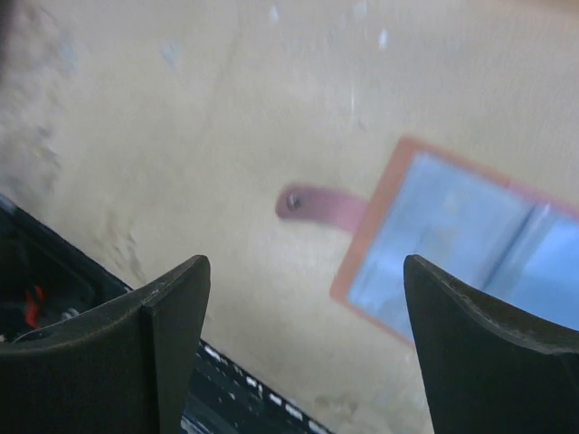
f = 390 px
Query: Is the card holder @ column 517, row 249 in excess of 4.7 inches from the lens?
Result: yes
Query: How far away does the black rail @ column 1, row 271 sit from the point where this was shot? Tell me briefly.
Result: 13.2 inches or so.
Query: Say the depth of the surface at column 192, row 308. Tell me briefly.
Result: Roughly 5.0 inches from the viewpoint.
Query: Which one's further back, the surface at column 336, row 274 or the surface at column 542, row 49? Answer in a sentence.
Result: The surface at column 336, row 274 is deeper.
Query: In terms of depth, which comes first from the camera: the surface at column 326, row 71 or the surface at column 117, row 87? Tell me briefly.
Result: The surface at column 326, row 71, it seems.
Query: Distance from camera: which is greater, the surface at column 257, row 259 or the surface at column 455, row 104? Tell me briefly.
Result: The surface at column 257, row 259, by depth.
